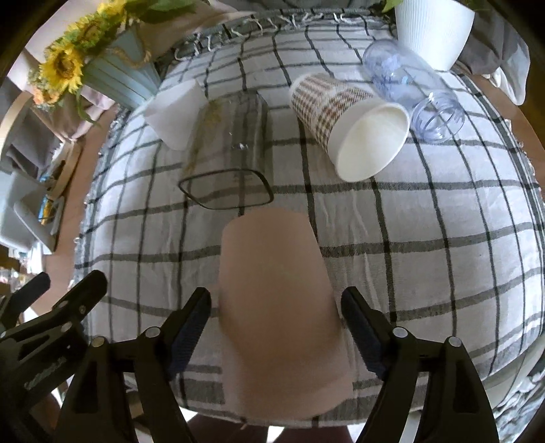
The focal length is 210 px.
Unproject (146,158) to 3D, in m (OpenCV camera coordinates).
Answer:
(-0.171, -0.101, 0.228)

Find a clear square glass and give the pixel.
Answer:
(228, 160)

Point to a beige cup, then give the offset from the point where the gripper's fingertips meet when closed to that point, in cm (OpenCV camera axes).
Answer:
(276, 303), offset (-0.1, -0.8, -4.6)

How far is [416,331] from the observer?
4.71 inches

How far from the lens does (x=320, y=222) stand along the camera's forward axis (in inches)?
6.26

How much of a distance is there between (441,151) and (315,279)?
0.190m

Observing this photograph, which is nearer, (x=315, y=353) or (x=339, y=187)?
(x=315, y=353)

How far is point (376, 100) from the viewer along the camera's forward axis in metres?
0.103

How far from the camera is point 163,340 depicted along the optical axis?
0.065m

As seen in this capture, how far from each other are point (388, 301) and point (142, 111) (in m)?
0.456

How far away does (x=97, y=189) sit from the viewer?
247 millimetres

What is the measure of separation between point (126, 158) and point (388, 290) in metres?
0.361

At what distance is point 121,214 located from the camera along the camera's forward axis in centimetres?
21.4

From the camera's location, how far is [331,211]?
159 mm

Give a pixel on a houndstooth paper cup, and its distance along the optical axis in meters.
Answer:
(351,126), 0.107 meters

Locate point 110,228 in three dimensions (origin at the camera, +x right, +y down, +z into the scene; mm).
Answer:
(-217, -8, 213)

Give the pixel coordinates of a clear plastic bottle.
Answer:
[409, 89]

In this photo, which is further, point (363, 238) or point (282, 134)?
point (282, 134)

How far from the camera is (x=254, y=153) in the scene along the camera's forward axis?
130 mm

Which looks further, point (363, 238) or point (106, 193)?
point (106, 193)

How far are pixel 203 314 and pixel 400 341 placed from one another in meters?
0.089
